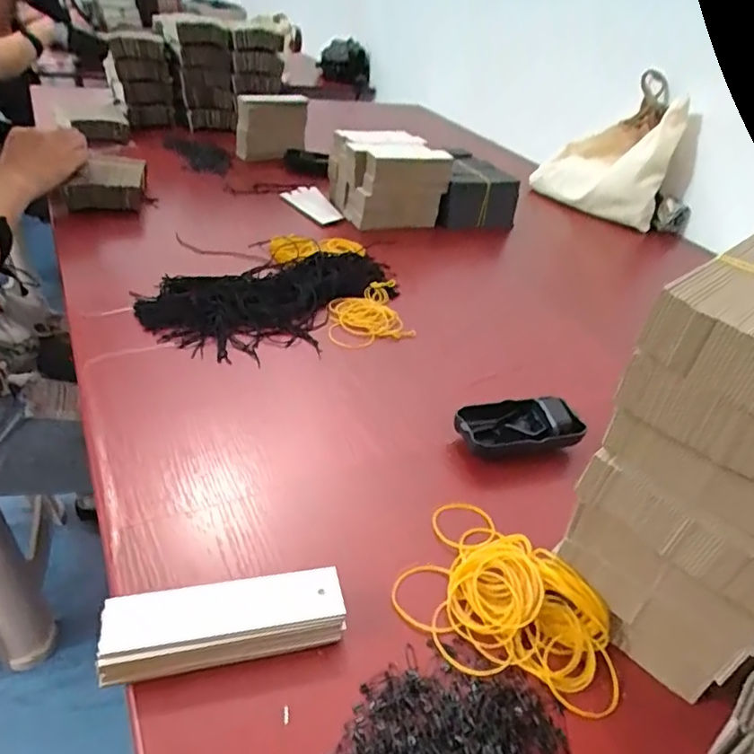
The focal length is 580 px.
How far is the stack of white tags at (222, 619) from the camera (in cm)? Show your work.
Edges: (97, 645), (346, 609)
Actual size ~ 14.2 cm
Size in pixels = sqrt((346 - 97)**2 + (645 - 609)**2) = 252 px
Distance from the camera = focal length * actual size / size in pixels = 580 * 14.2 / 252 = 32.7 cm
